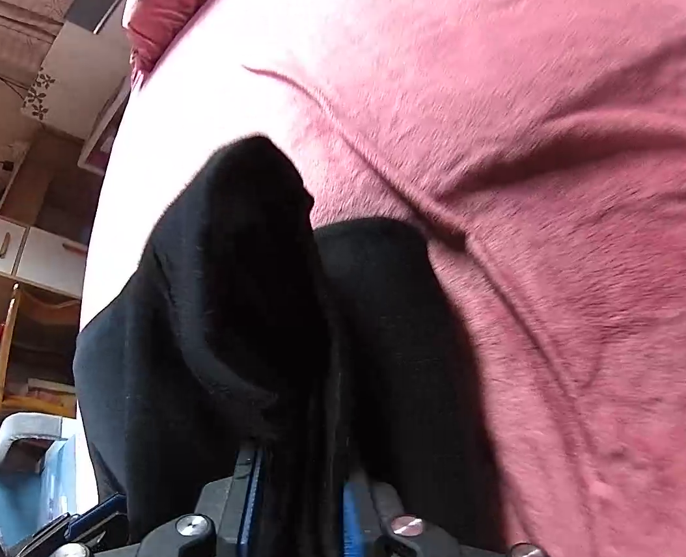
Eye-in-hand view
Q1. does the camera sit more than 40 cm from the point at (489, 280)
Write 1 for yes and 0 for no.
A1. 0

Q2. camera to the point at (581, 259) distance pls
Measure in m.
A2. Around 0.129 m

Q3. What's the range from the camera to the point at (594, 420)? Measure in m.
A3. Around 0.112 m

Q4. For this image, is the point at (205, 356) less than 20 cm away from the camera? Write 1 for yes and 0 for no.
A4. 1

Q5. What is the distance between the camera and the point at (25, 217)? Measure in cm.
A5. Around 141.0 cm

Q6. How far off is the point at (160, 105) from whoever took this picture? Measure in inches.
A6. Around 24.2 in

